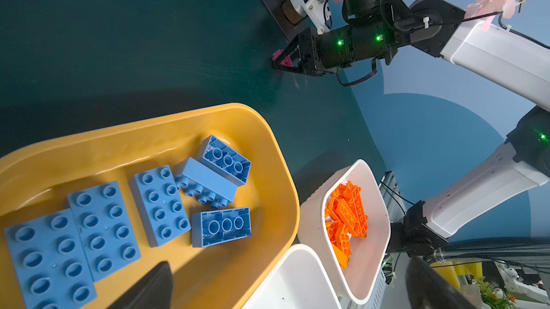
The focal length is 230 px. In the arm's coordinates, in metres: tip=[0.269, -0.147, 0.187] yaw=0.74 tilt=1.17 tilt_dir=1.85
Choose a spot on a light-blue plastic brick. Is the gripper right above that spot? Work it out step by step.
Light-blue plastic brick: at (97, 205)
Where the gripper would land: (134, 273)
Gap right in the picture ≈ -0.044 m
Gap up in the picture ≈ 0.043 m
Picture right, in the arm's axes = (cos(yaw), sin(yaw)) = (cos(0.74), sin(0.74)) = (0.738, 0.674)
Picture up, in the arm's axes = (-sin(yaw), cos(yaw)) = (-0.674, 0.738)
Move = gap right × picture right + gap up × picture up = -0.044 × (0.738, 0.674) + 0.043 × (-0.674, 0.738) = (-0.061, 0.002) m
Goal = tip + move = (0.269, -0.147) + (-0.061, 0.002) = (0.208, -0.145) m
Length of the move = √((-0.061)² + 0.002²) = 0.061 m
Lined up (within 0.02 m)? 0.061 ≥ 0.02, so no
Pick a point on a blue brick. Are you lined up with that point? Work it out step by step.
Blue brick: at (54, 275)
Where the gripper would land: (134, 273)
Gap right in the picture ≈ -0.054 m
Gap up in the picture ≈ -0.001 m
Picture right, in the arm's axes = (cos(yaw), sin(yaw)) = (cos(0.74), sin(0.74)) = (0.738, 0.674)
Picture up, in the arm's axes = (-sin(yaw), cos(yaw)) = (-0.674, 0.738)
Move = gap right × picture right + gap up × picture up = -0.054 × (0.738, 0.674) + (-0.001) × (-0.674, 0.738) = (-0.039, -0.037) m
Goal = tip + move = (0.269, -0.147) + (-0.039, -0.037) = (0.230, -0.184) m
Length of the move = √((-0.039)² + (-0.037)²) = 0.054 m
Lined up (within 0.02 m)? 0.054 ≥ 0.02, so no
